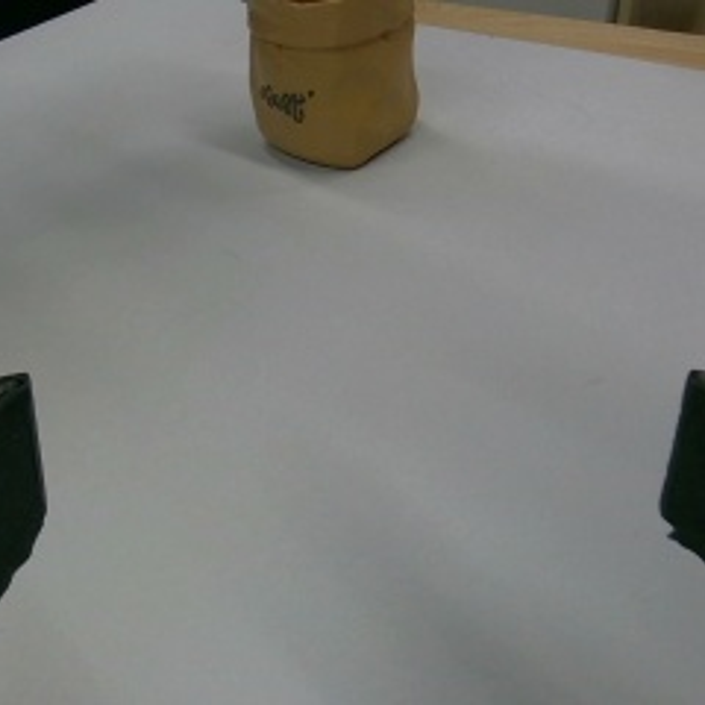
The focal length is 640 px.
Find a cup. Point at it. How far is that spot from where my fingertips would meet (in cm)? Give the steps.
Where the fingertips would meet: at (343, 389), depth ≈ 11.2 cm
Cup: at (333, 80), depth ≈ 28.1 cm
Ahead = object depth − fingertip depth = 28.1 − 11.2 = 16.9 cm
Right of the fingertips ≈ 0.9 cm
Down from the fingertips ≈ -12.6 cm
Straight-line distance = √(ahead² + right² + down²) = √(16.9² + 0.9² + (-12.6)²) = 21.1 cm
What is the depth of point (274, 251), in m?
0.272
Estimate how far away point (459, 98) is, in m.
0.347
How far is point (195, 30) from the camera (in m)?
0.508
